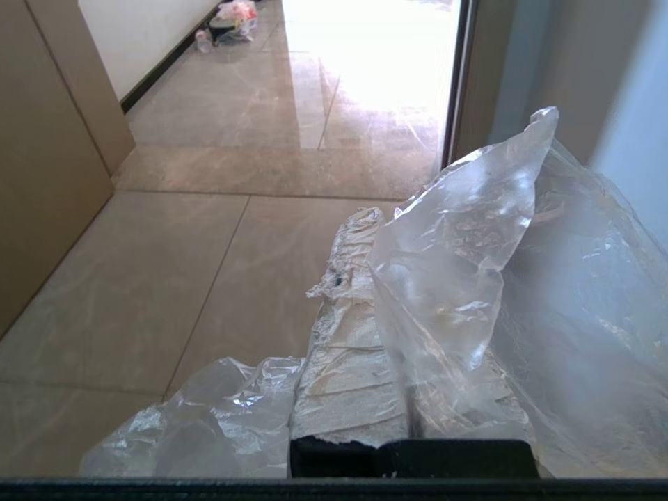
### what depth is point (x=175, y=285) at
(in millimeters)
~1048 millimeters

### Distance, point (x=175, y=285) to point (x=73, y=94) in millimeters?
~573 millimeters

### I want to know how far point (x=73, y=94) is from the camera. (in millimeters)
~1159 millimeters

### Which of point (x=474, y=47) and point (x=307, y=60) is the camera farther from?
Point (x=307, y=60)

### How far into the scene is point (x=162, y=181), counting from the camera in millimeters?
~1349 millimeters

